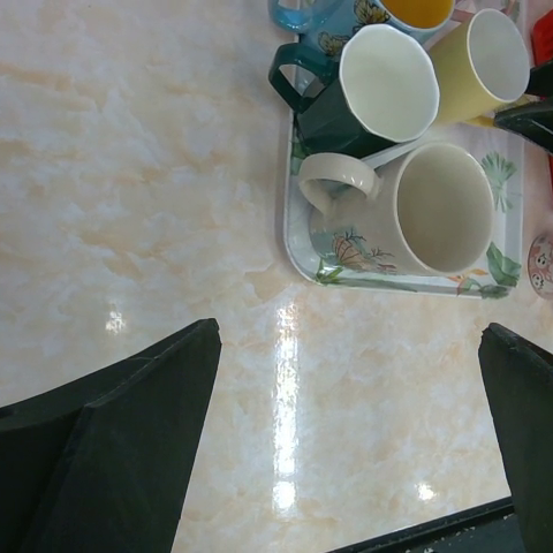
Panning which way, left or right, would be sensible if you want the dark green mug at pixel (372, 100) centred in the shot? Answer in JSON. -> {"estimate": "right"}
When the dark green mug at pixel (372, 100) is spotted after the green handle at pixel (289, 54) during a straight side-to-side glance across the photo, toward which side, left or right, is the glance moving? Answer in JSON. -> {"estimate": "right"}
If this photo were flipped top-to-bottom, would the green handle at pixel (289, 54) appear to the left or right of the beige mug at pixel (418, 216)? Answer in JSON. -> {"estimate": "left"}
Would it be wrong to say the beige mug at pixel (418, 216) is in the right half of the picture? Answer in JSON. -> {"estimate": "no"}
